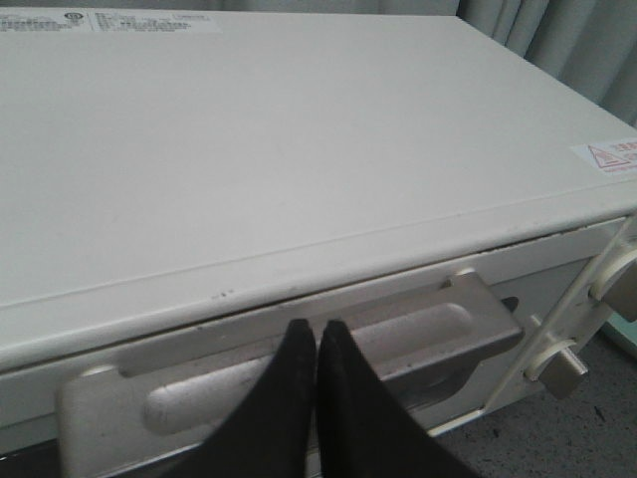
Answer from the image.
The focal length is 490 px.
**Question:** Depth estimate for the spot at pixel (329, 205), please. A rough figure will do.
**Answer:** I'd say 16 centimetres.

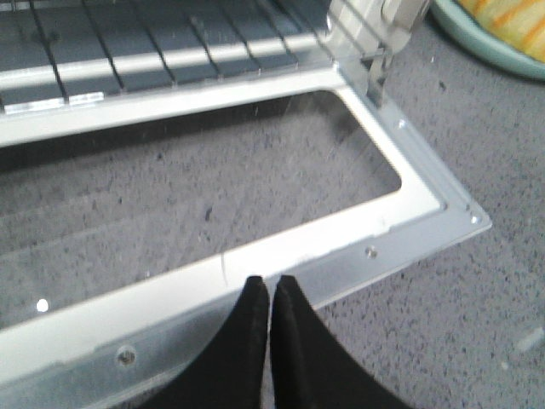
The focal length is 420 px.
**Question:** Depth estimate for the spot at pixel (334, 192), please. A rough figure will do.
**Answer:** I'd say 27 centimetres.

